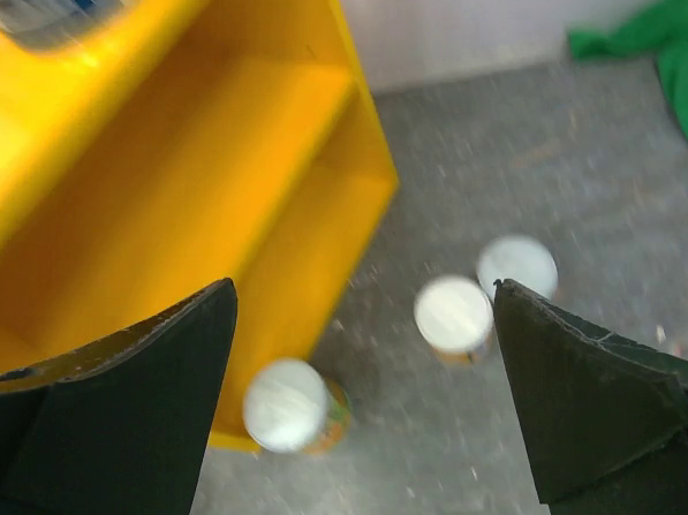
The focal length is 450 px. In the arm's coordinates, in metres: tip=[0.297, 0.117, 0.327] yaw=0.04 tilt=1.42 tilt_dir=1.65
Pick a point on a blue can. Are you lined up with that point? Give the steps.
Blue can: pixel (52, 5)
Spot straight below the gripper: (456, 428)
Error right in the picture ≈ -0.139 m
Error up in the picture ≈ 0.143 m
Picture right, in the arm's axes = (cos(yaw), sin(yaw)) = (cos(0.04), sin(0.04)) = (0.999, 0.040)
Picture up, in the arm's axes = (-sin(yaw), cos(yaw)) = (-0.040, 0.999)
Move = error right × picture right + error up × picture up = -0.139 × (0.999, 0.040) + 0.143 × (-0.040, 0.999) = (-0.145, 0.137) m
Target = tip + move = (0.297, 0.117) + (-0.145, 0.137) = (0.152, 0.254) m
Distance to move = √((-0.145)² + 0.137²) = 0.199 m
Lined up (within 0.02 m)? 0.199 ≥ 0.02, so no
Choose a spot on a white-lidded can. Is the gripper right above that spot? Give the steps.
White-lidded can: pixel (519, 258)
Spot straight below the gripper: (456, 428)
Error right in the picture ≈ 0.076 m
Error up in the picture ≈ 0.132 m
Picture right, in the arm's axes = (cos(yaw), sin(yaw)) = (cos(0.04), sin(0.04)) = (0.999, 0.040)
Picture up, in the arm's axes = (-sin(yaw), cos(yaw)) = (-0.040, 0.999)
Move = error right × picture right + error up × picture up = 0.076 × (0.999, 0.040) + 0.132 × (-0.040, 0.999) = (0.071, 0.135) m
Target = tip + move = (0.297, 0.117) + (0.071, 0.135) = (0.368, 0.252) m
Distance to move = √(0.071² + 0.135²) = 0.153 m
Lined up (within 0.02 m)? 0.153 ≥ 0.02, so no
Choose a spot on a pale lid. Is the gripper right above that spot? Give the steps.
Pale lid: pixel (285, 402)
Spot straight below the gripper: (456, 428)
Error right in the picture ≈ -0.135 m
Error up in the picture ≈ 0.014 m
Picture right, in the arm's axes = (cos(yaw), sin(yaw)) = (cos(0.04), sin(0.04)) = (0.999, 0.040)
Picture up, in the arm's axes = (-sin(yaw), cos(yaw)) = (-0.040, 0.999)
Move = error right × picture right + error up × picture up = -0.135 × (0.999, 0.040) + 0.014 × (-0.040, 0.999) = (-0.135, 0.009) m
Target = tip + move = (0.297, 0.117) + (-0.135, 0.009) = (0.162, 0.126) m
Distance to move = √((-0.135)² + 0.009²) = 0.135 m
Lined up (within 0.02 m)? 0.135 ≥ 0.02, so no
